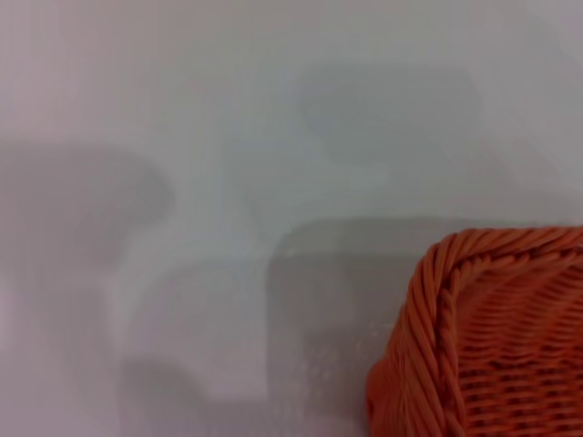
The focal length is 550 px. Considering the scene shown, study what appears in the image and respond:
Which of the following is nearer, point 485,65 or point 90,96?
point 90,96

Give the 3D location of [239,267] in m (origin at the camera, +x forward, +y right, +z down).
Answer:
(0.248, -0.021, 0.021)

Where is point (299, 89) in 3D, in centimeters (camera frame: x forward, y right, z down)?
(29.0, 0.7, -6.9)

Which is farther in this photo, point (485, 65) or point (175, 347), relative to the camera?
point (485, 65)

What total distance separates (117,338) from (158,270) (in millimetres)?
32

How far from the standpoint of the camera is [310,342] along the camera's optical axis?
0.25 metres

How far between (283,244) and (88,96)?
0.11m

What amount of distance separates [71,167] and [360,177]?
0.454 feet

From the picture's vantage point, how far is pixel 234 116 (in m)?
0.27

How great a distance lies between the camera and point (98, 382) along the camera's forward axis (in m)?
0.21

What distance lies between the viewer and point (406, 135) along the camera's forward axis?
30.6cm

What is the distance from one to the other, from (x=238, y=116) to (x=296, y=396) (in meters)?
0.13

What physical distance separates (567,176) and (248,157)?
203mm

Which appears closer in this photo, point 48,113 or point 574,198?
point 48,113

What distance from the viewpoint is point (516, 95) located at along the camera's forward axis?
347 mm

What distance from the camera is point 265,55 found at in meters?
0.29

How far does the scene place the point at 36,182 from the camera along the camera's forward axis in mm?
228

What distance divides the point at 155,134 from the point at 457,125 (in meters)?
0.17

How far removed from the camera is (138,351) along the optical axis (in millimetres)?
222

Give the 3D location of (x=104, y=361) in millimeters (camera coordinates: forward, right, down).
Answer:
(216, -70, 55)

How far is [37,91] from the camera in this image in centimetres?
23.9
